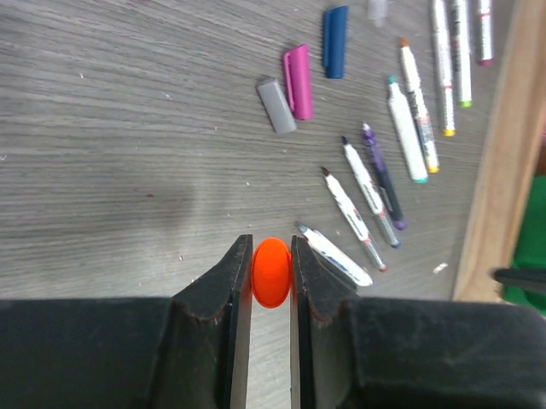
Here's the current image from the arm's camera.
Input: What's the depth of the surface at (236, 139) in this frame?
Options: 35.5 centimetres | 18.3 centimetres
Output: 18.3 centimetres
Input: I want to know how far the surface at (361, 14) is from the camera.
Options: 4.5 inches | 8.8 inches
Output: 8.8 inches
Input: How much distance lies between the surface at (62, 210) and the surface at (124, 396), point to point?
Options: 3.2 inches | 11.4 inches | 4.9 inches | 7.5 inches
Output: 4.9 inches
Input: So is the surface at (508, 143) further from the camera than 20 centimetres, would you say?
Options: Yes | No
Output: Yes
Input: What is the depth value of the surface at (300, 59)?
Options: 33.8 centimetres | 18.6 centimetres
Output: 18.6 centimetres
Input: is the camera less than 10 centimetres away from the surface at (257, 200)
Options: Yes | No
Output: No
